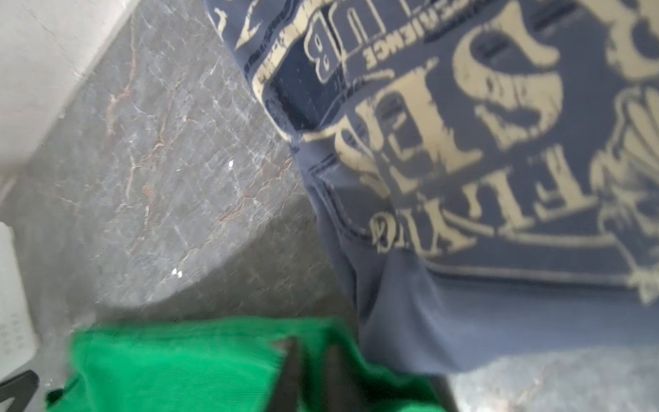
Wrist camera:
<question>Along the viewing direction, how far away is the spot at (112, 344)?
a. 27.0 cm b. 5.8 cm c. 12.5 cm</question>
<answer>a. 27.0 cm</answer>
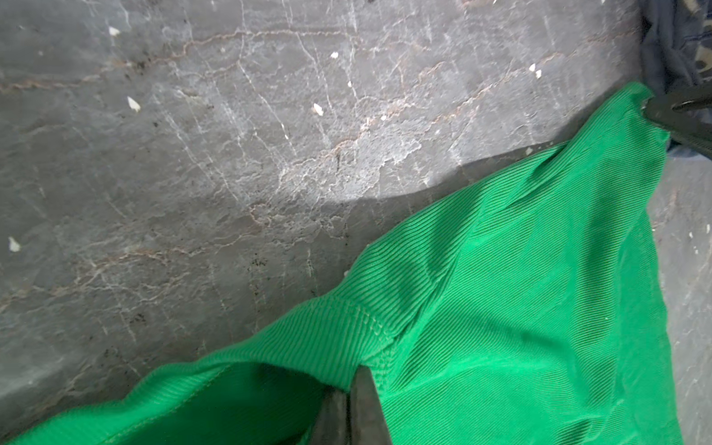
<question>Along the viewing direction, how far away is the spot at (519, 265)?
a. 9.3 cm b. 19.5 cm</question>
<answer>b. 19.5 cm</answer>
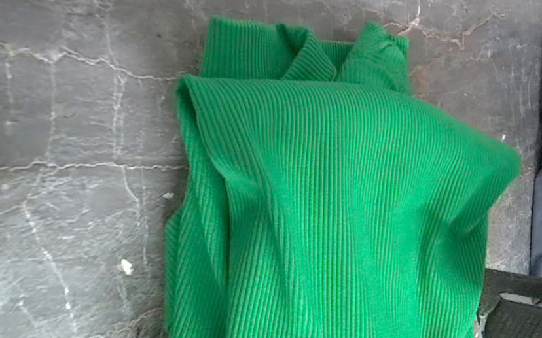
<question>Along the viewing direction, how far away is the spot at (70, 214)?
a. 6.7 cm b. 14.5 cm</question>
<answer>b. 14.5 cm</answer>
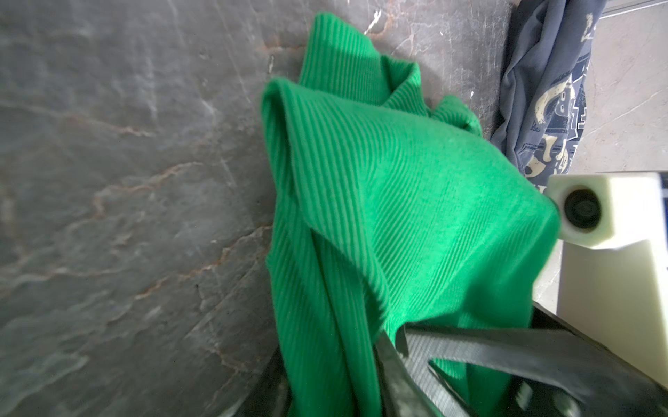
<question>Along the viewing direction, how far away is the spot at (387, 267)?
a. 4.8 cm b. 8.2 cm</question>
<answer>b. 8.2 cm</answer>
